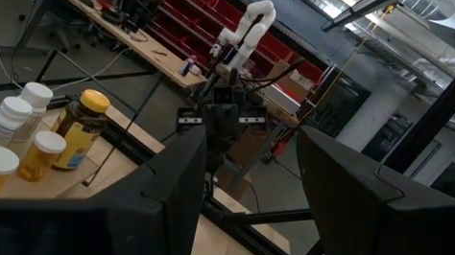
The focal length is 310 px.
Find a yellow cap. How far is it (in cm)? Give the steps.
Pixel: (93, 100)
Edges: (81, 94), (107, 107)
Apparent size = sqrt((107 - 81)**2 + (107 - 94)**2) = 29 px
Real size ~ 4.6 cm
Distance = focal length * real size / apparent size = 310 * 4.6 / 29 = 49.2 cm
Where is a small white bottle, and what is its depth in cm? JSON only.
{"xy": [11, 114], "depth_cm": 45.4}
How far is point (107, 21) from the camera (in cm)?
233.5
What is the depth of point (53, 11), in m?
3.406
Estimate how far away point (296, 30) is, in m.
4.763
